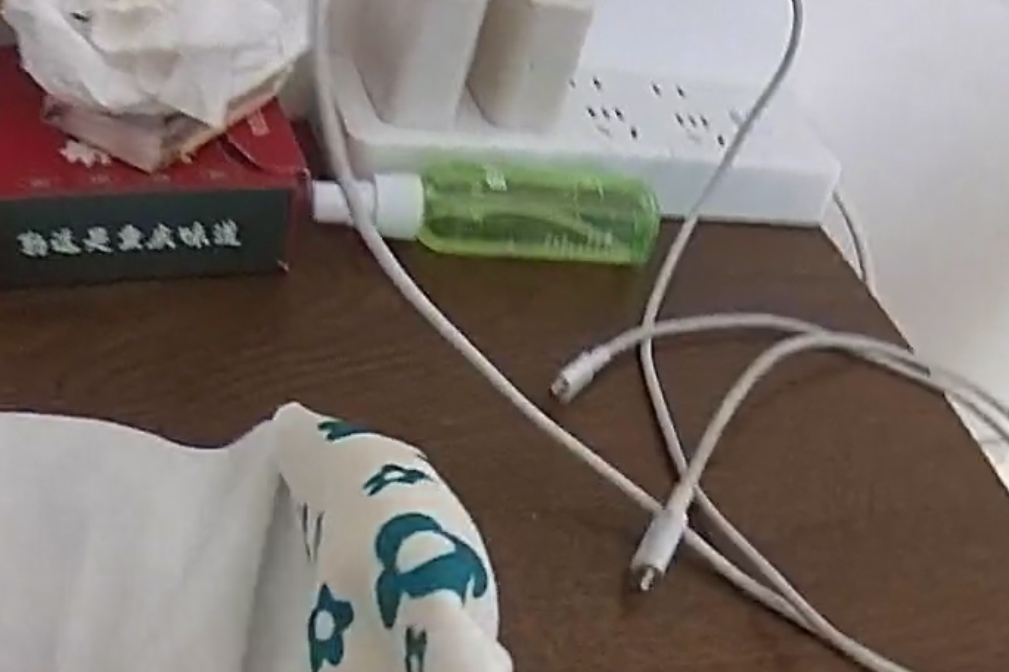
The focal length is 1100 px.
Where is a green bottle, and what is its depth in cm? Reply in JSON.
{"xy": [539, 210], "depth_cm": 38.0}
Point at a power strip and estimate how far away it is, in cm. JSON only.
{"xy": [612, 143], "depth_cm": 40.1}
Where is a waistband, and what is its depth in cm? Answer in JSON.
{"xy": [67, 571], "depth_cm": 25.2}
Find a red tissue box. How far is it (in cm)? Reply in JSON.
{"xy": [133, 202], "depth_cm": 31.7}
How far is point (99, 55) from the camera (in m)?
0.293
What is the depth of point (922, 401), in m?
0.401
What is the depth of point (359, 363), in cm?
33.9
